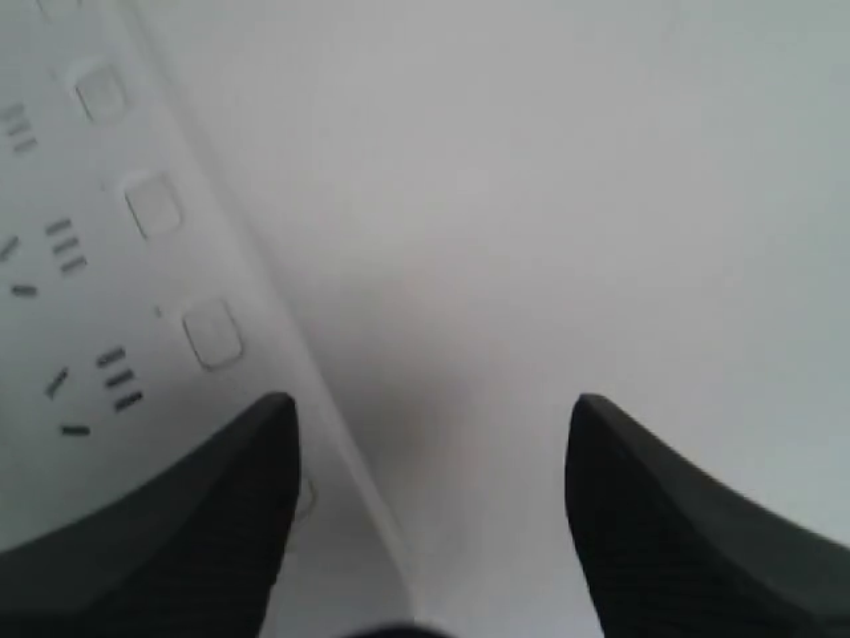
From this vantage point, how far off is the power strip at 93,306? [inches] 6.6 in.
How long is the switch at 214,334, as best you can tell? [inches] 0.7 in.
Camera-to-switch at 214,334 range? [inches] 6.4 in.
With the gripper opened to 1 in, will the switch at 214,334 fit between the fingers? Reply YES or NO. YES.
